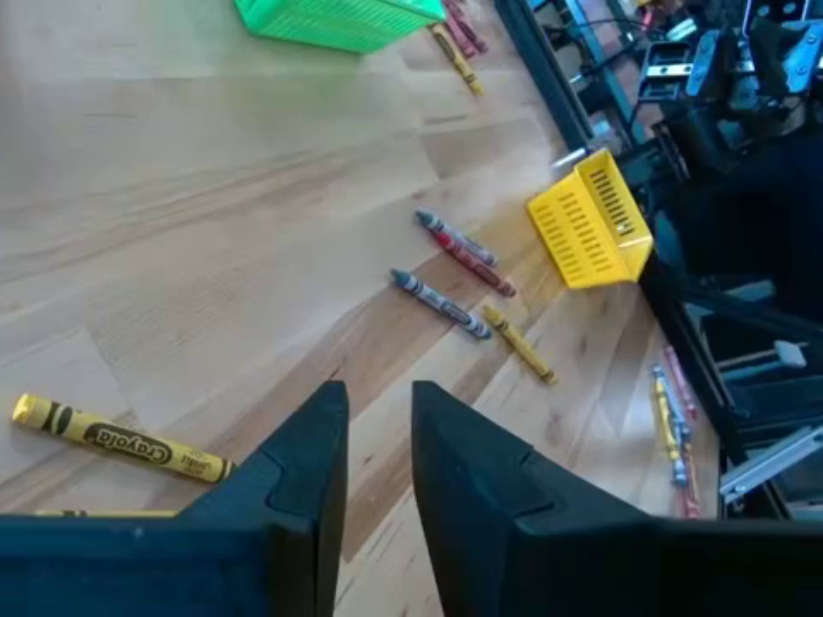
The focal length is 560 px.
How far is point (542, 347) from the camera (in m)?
0.432
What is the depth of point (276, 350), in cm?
24.4
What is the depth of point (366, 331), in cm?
29.0
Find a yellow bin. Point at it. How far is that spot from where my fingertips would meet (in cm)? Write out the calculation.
Where the fingertips would meet: at (384, 410), depth ~ 11.0 cm
Yellow bin: at (587, 215), depth ~ 47.5 cm
Forward = object depth - fingertip depth = 47.5 - 11.0 = 36.5 cm
Right of the fingertips ~ 20.9 cm
Down from the fingertips ~ -10.3 cm
Straight-line distance = sqrt(forward**2 + right**2 + down**2) = sqrt(36.5**2 + 20.9**2 + (-10.3)**2) = 43.3 cm
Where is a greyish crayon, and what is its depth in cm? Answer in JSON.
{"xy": [407, 281], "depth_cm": 32.5}
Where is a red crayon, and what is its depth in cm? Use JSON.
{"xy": [460, 254], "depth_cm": 38.4}
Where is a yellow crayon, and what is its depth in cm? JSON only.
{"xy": [42, 413], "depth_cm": 16.5}
